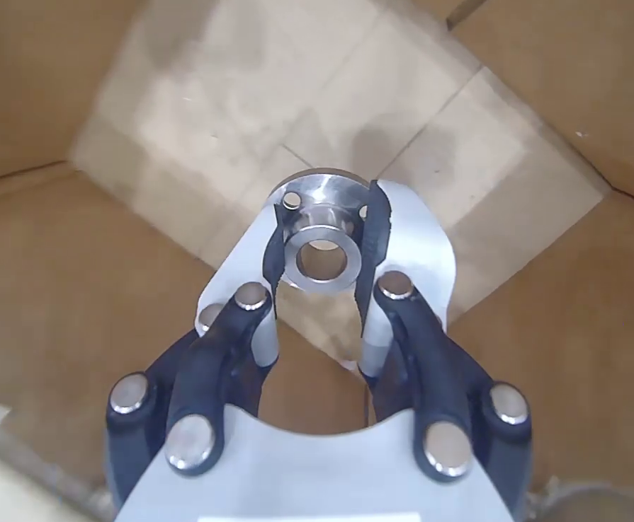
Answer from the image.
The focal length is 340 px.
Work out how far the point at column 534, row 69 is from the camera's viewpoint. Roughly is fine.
Approximately 129 millimetres.
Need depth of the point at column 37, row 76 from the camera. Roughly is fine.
Maybe 161 millimetres.
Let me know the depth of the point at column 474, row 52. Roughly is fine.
I'd say 165 millimetres.
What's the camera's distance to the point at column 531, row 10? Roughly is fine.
I'd say 94 millimetres.
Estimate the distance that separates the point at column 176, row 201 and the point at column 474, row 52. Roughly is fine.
I'd say 211 millimetres.
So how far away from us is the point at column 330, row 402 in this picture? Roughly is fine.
Depth: 247 millimetres.
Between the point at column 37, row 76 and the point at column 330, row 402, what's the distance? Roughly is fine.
Roughly 261 millimetres in a straight line.
